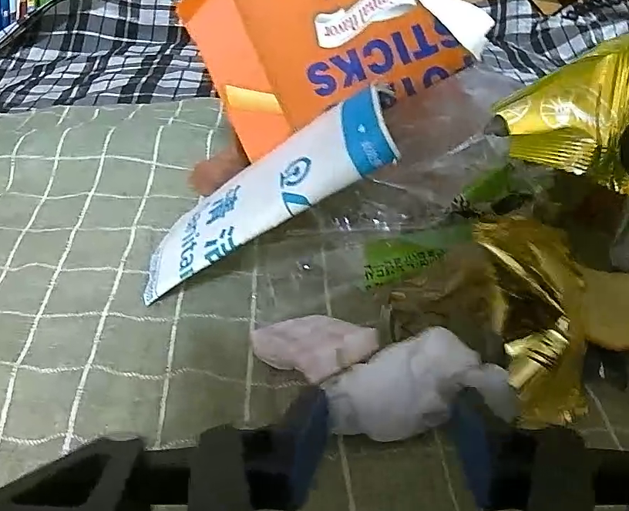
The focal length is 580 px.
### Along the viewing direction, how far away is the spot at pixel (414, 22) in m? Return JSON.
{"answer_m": 0.213}

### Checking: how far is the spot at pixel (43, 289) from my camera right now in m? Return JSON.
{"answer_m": 0.227}

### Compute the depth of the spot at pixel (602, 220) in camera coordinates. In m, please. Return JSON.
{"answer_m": 0.206}

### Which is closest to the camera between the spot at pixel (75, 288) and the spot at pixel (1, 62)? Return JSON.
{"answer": "spot at pixel (75, 288)"}

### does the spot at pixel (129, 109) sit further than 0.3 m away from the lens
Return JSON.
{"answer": true}

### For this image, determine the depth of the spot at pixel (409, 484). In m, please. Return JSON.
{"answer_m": 0.156}

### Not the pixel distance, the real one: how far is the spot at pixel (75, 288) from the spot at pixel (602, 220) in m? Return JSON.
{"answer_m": 0.217}

